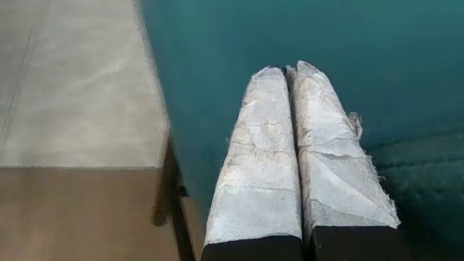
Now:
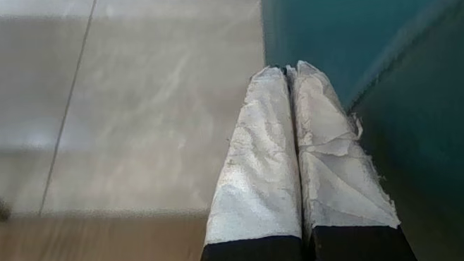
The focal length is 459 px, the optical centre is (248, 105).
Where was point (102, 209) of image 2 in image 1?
[55, 164]
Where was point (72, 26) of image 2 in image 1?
[28, 0]
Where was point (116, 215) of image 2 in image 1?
[68, 170]
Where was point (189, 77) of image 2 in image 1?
[140, 51]
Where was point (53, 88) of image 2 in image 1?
[8, 56]
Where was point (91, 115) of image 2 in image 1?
[45, 81]
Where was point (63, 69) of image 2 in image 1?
[18, 39]
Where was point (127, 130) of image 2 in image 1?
[81, 95]
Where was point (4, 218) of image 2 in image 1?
out of view
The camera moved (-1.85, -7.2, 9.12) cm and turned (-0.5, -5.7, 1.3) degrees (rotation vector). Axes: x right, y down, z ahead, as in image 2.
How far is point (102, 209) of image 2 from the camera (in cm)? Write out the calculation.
In image 1: (55, 164)
Lens distortion: small
With the camera's turn undone = (55, 164) rotated by (0.5, 5.7, -1.3) degrees = (108, 162)
Disparity in y = 162 - 209 = -47 px
Pixels from centre = 162 - 105 = 57 px
Depth = (focal length · move down - pixels from centre · move ahead) / disparity = (459 · (-7.2) - 57 · 9.12) / (-47) = (-3304.8 - 519.84) / (-47) = -3824.64 / (-47) = 81.4 cm
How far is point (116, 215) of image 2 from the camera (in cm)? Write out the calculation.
In image 1: (68, 170)
Lens distortion: small
With the camera's turn undone = (68, 170) rotated by (0.5, 5.7, -1.3) degrees = (120, 167)
Disparity in y = 167 - 215 = -48 px
Pixels from centre = 167 - 105 = 62 px
Depth = (focal length · move down - pixels from centre · move ahead) / disparity = (459 · (-7.2) - 62 · 9.12) / (-48) = (-3304.8 - 565.44) / (-48) = -3870.24 / (-48) = 80.6 cm
